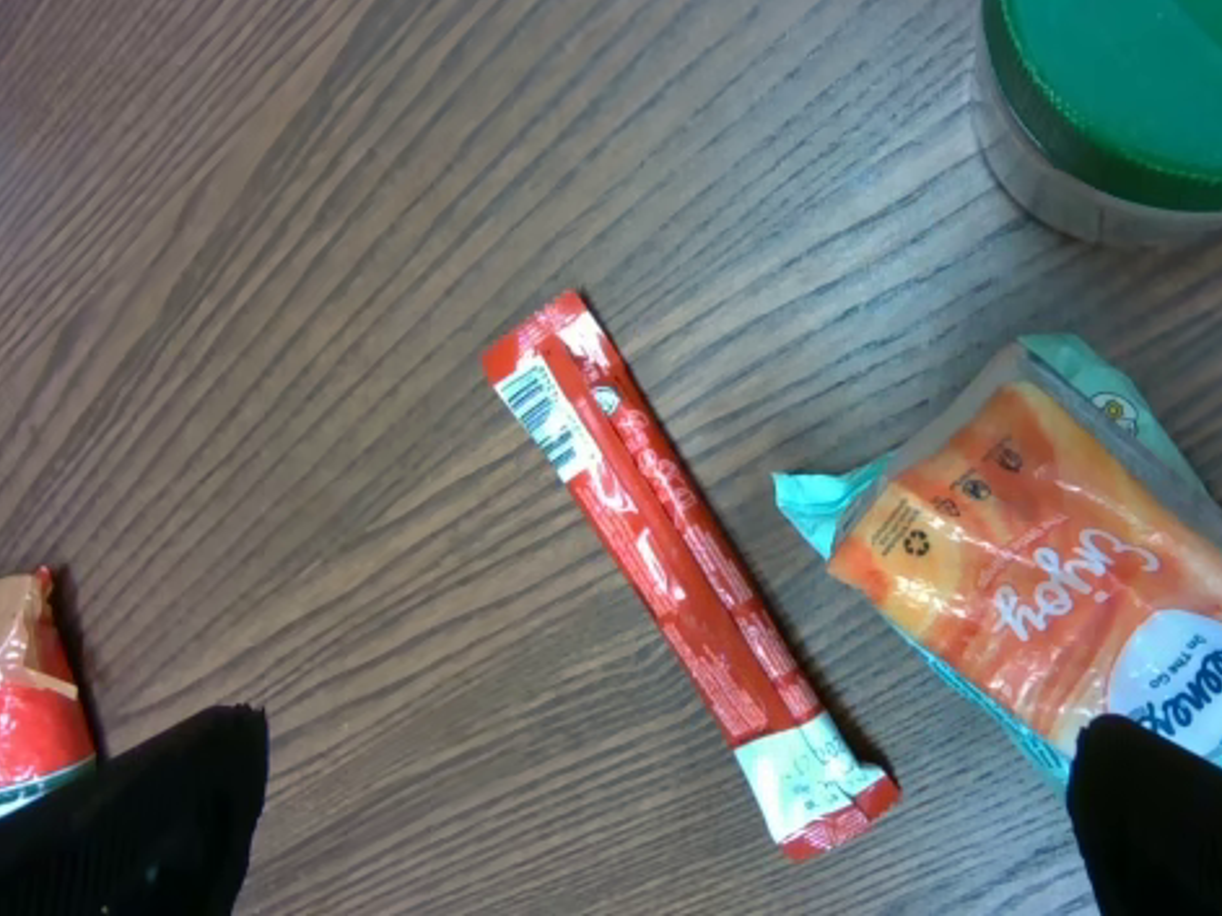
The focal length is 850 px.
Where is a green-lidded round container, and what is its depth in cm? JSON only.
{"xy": [1189, 99], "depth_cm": 10.5}
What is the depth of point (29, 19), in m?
0.273
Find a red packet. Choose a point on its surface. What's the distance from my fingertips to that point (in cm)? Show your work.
Where the fingertips would meet: pixel (670, 754), depth ≈ 9.5 cm
Red packet: pixel (556, 369), depth ≈ 22.0 cm
Ahead = object depth - fingertip depth = 22.0 - 9.5 = 12.5 cm
Right of the fingertips ≈ -3.0 cm
Down from the fingertips ≈ -5.4 cm
Distance = √(ahead² + right² + down²) = √(12.5² + (-3.0)² + (-5.4)²) = 13.9 cm
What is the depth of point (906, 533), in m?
0.152
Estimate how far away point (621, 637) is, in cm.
23.5
